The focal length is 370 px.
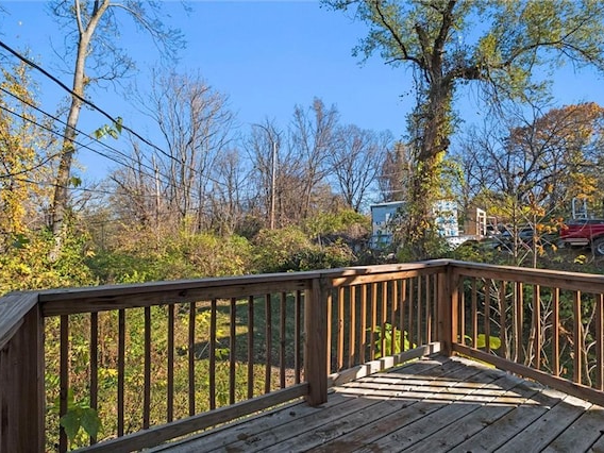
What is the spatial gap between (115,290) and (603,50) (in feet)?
25.8

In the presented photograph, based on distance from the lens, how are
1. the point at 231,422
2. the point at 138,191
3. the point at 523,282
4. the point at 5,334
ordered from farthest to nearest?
the point at 138,191
the point at 523,282
the point at 231,422
the point at 5,334

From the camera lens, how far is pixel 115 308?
5.61 ft

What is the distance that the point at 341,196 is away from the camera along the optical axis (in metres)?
17.6

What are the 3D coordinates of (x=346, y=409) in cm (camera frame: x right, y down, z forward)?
(27, 114, 231)

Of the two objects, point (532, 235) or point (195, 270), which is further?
point (195, 270)

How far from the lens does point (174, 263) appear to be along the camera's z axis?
6705mm

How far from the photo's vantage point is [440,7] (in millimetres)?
6201

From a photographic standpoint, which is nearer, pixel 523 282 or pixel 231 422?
pixel 231 422

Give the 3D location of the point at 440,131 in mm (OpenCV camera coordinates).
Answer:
(2313, -1589, 6240)

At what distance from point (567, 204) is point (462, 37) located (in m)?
3.26

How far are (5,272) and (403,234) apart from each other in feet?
18.4

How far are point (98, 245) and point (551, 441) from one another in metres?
7.77

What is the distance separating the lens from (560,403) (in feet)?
7.92

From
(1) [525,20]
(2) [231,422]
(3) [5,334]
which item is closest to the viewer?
(3) [5,334]

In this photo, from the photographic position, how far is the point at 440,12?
6.23m

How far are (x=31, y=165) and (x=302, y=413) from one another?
424 centimetres

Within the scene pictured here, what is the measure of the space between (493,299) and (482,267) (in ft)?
7.69

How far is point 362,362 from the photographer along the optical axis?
9.39 ft

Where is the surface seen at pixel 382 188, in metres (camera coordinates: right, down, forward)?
(3.76, -1.77, 17.47)

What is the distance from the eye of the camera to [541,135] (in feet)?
18.7

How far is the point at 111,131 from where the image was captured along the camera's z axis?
2.51 m

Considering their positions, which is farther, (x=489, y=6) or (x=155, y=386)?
(x=489, y=6)
